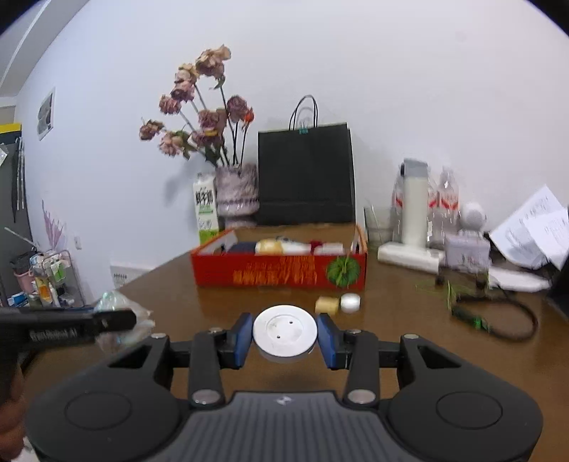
Question: Q: distance between the surface at (338, 154) and the surface at (496, 237)? No need to be exact.
Answer: 19 in

Question: What's the spatial distance between the surface at (367, 382) and the surface at (101, 261)? No need to be exact.
Answer: 63 in

Question: how far away is the surface at (118, 63) from the surface at (420, 58)
No need to be exact.
Answer: 51 in

Question: Which object has the greater depth, the surface at (285, 176) or the surface at (367, 382)?
Answer: the surface at (285, 176)

Question: Looking at this photo, what's the depth of the surface at (118, 63)? No need to be exact.
Answer: 32 in

